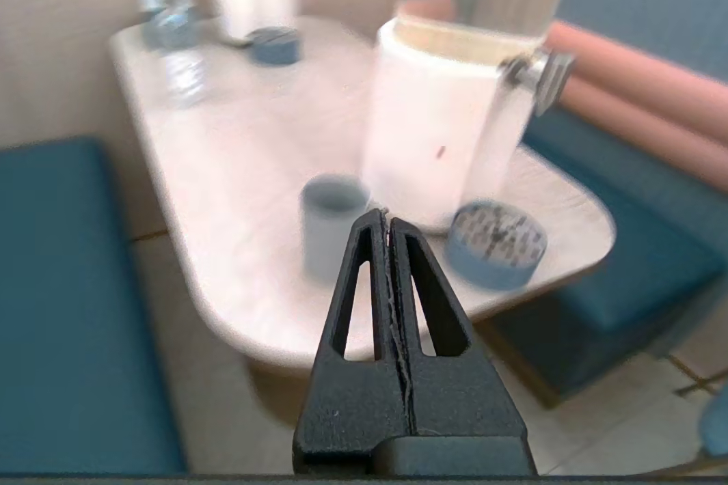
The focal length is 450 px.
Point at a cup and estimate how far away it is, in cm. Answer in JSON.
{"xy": [329, 221], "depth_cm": 46.5}
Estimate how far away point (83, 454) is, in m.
0.631
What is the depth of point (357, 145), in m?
0.808
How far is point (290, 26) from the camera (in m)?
1.121
